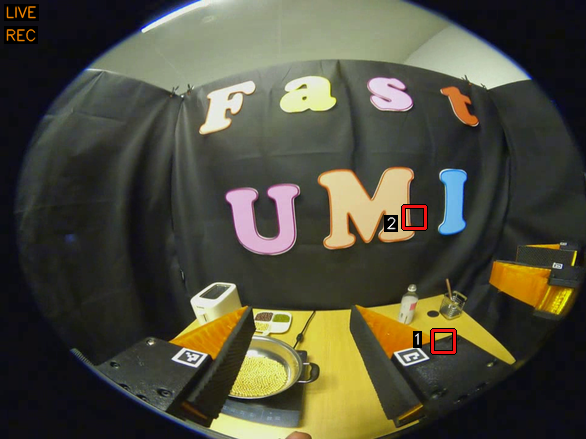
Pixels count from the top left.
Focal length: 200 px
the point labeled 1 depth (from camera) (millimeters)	58
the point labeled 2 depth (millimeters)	619
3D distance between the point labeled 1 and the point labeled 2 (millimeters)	676
